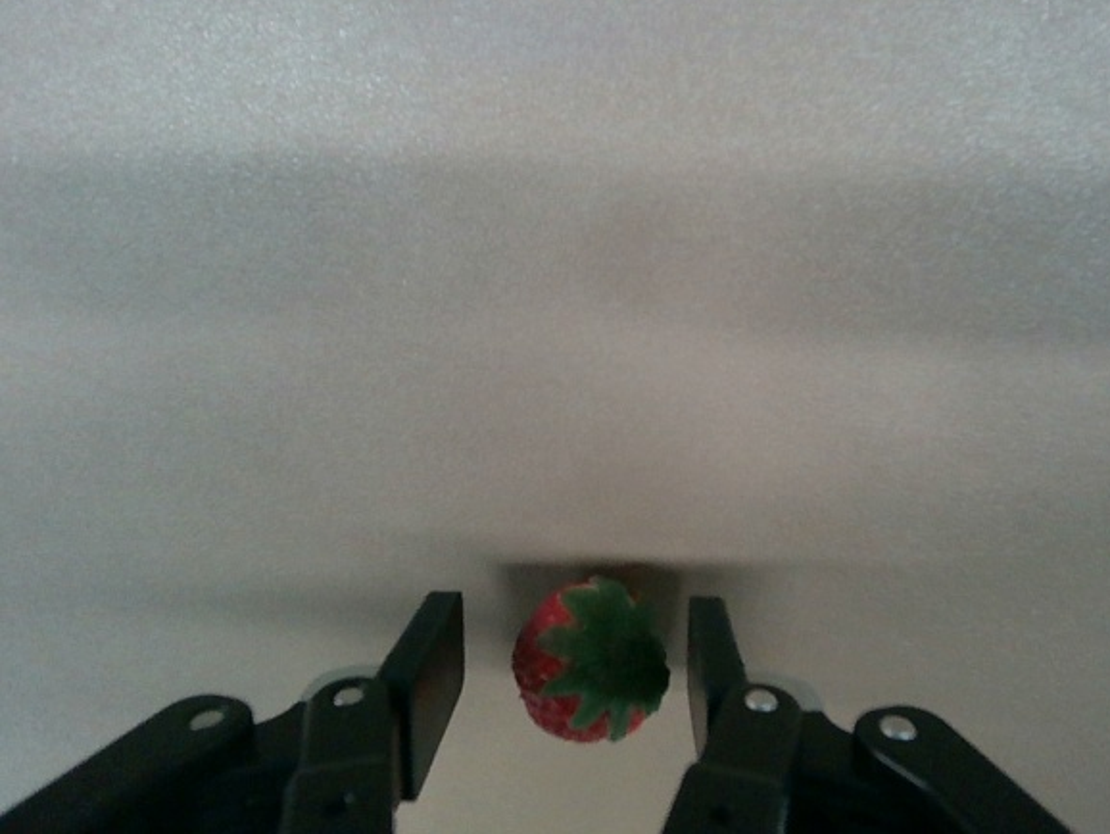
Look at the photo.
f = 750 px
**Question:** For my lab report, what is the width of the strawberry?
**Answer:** Just about 1.1 inches.

